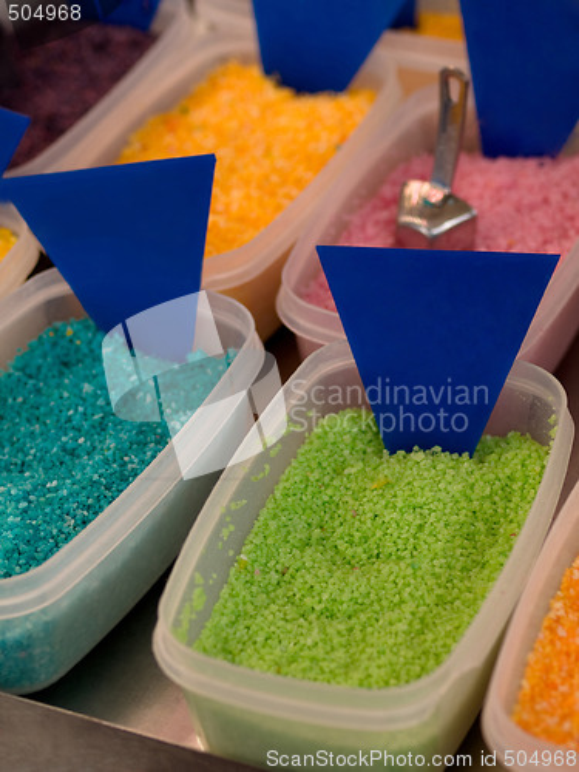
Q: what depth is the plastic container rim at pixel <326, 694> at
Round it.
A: about 21 inches
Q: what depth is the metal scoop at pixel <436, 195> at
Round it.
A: about 29 inches
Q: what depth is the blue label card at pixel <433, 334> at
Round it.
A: about 24 inches
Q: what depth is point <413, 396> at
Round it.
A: about 25 inches
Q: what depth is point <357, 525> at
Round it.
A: about 24 inches
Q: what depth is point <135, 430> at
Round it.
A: about 26 inches
